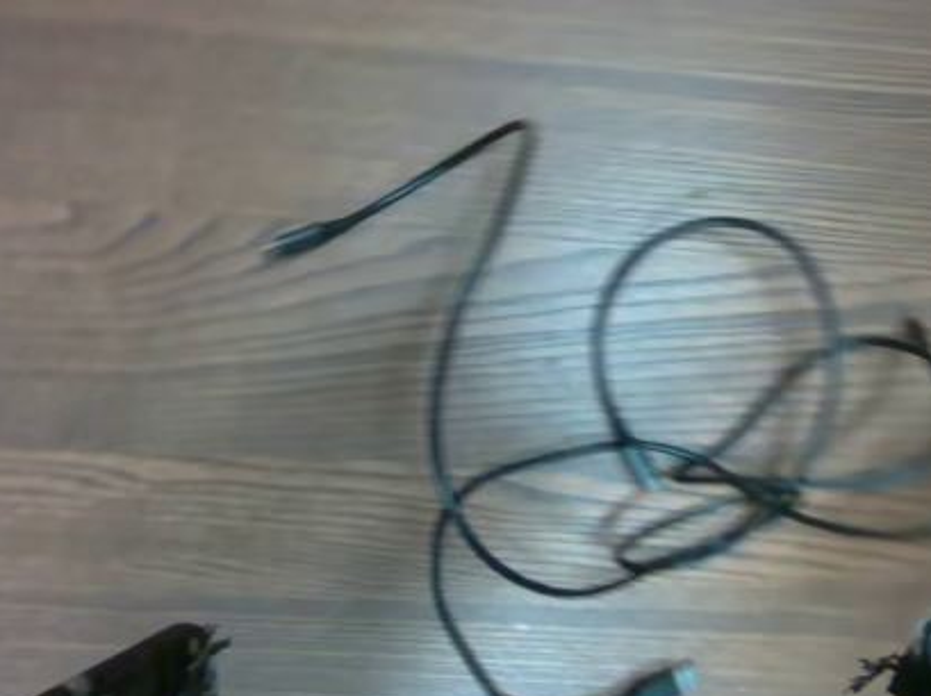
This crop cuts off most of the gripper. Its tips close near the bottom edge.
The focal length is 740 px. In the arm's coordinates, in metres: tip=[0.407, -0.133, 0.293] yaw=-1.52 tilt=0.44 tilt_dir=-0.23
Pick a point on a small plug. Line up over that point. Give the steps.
Small plug: at (661, 685)
Where the gripper would land: (486, 457)
Error right in the picture ≈ 0.096 m
Error up in the picture ≈ -0.124 m
Picture right, in the arm's axes = (cos(yaw), sin(yaw)) = (cos(-1.52), sin(-1.52)) = (0.051, -0.999)
Picture up, in the arm's axes = (-sin(yaw), cos(yaw)) = (0.999, 0.051)
Move = error right × picture right + error up × picture up = 0.096 × (0.051, -0.999) + (-0.124) × (0.999, 0.051) = (-0.119, -0.102) m
Target = tip + move = (0.407, -0.133) + (-0.119, -0.102) = (0.288, -0.235) m
Distance to move = √((-0.119)² + (-0.102)²) = 0.157 m
Already lined up (within 0.02 m)? 0.157 ≥ 0.02, so no
